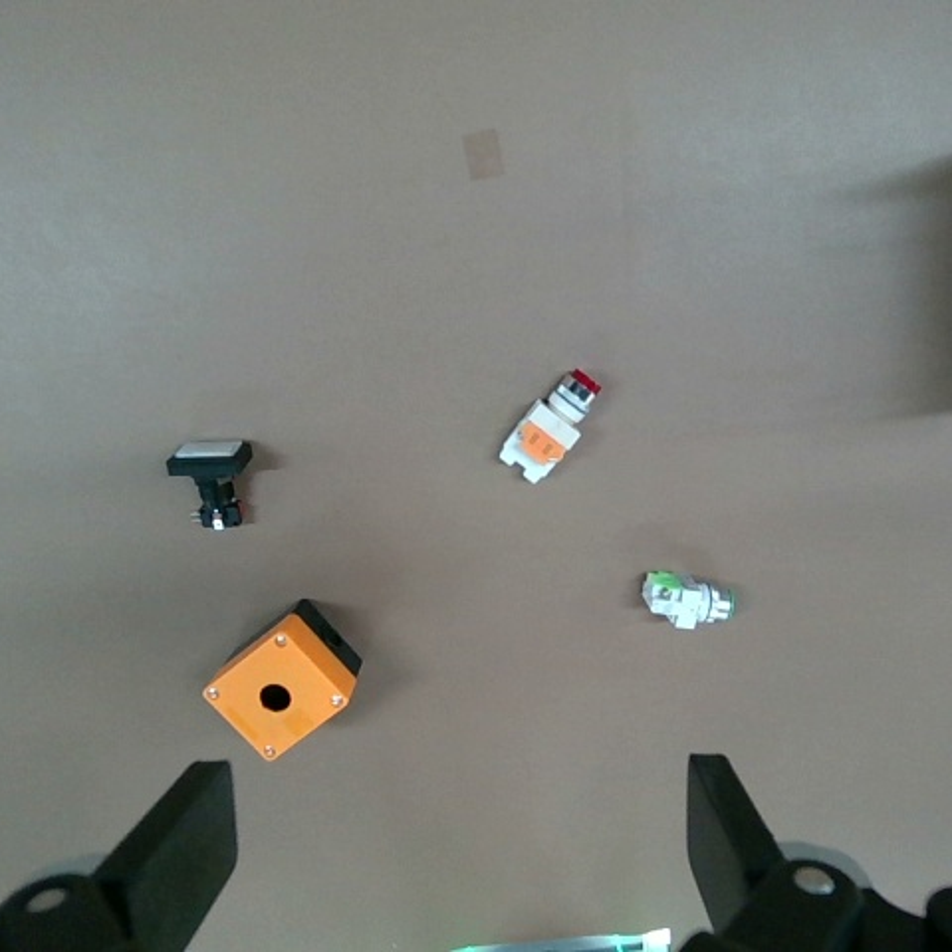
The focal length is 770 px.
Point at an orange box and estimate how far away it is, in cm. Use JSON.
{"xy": [290, 683], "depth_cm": 52.9}
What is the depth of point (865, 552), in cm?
58.3
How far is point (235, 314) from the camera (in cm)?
53.1
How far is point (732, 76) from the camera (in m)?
0.50
